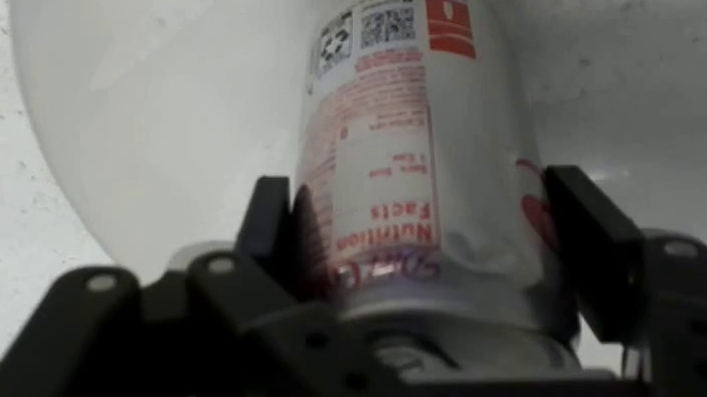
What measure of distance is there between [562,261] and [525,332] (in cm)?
2.4

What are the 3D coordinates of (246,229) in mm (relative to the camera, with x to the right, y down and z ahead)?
(-20, 6, 136)

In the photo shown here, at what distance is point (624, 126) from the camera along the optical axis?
0.236 m

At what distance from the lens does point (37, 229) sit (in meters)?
0.323

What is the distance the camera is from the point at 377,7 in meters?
0.190

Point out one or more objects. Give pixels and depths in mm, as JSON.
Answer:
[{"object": "silver can", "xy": [409, 109], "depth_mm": 158}]

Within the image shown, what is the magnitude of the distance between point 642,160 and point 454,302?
0.141 meters

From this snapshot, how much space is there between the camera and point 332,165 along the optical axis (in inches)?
6.16

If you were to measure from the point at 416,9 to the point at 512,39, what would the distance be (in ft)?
0.148

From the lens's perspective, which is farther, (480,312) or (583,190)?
(583,190)

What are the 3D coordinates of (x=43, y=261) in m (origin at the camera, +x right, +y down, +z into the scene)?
(-0.147, 0.030, 0.340)

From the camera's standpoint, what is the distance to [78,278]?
0.379 ft

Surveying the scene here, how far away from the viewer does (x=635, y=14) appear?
21.0 cm

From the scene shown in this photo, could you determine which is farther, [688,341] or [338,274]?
[338,274]

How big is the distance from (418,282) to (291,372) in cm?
4.1

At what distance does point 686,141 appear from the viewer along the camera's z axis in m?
0.236

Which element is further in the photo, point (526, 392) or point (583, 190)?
point (583, 190)

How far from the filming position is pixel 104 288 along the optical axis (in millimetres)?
112
